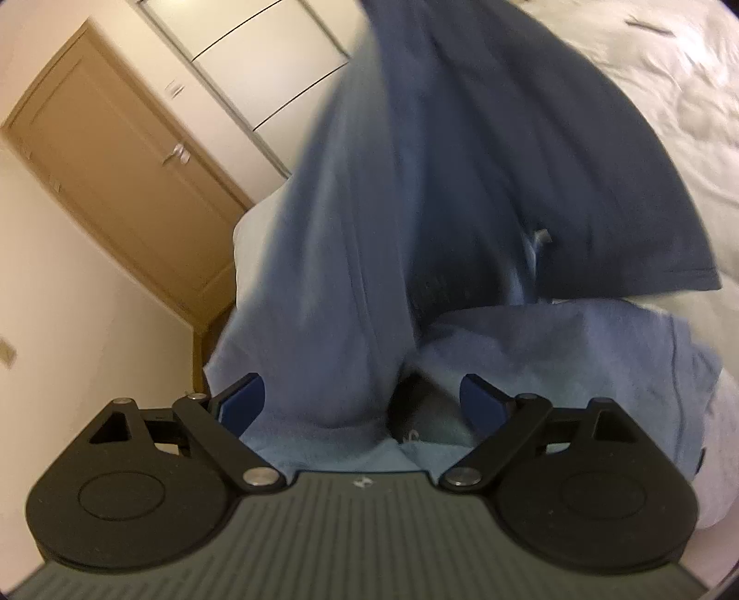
depth from camera for the surface at (180, 332)
Reply in plain English.
It's 6.7 feet away.
What's the distance from my viewpoint to the surface at (281, 137)? Reply in plain English.
The camera is 6.2 feet from the surface at (281, 137).
Based on this photo, what's the distance between the surface at (79, 225) and the surface at (143, 381)? Reply in plain English.
It's about 3.8 feet.
